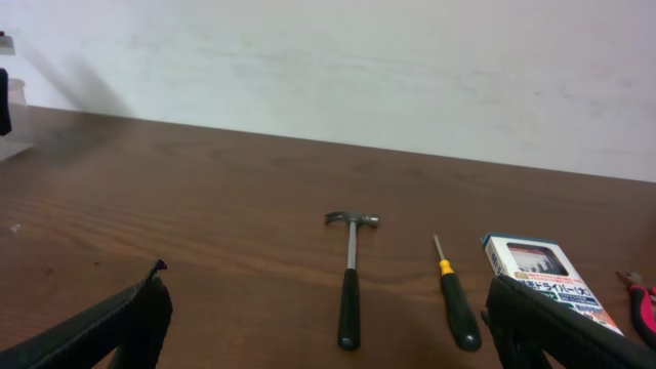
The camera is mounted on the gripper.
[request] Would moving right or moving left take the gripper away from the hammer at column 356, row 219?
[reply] left
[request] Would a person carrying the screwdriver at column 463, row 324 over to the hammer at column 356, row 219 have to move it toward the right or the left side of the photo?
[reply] left
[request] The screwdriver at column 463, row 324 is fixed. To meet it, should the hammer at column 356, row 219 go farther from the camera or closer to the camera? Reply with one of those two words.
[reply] closer
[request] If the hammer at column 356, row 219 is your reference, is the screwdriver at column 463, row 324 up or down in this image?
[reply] down
